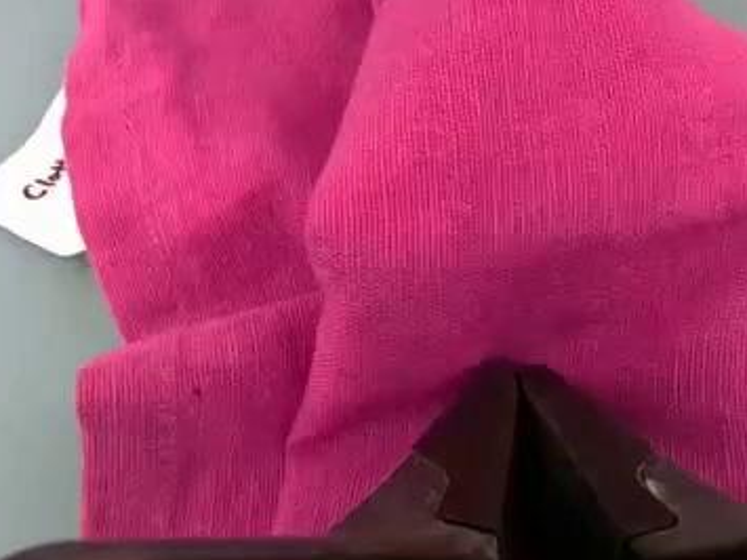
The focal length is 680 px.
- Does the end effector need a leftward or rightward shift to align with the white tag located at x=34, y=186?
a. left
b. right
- a
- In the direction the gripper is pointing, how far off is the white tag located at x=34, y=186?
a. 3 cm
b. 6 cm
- b
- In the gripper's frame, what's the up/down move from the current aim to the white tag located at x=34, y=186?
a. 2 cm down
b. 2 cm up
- b
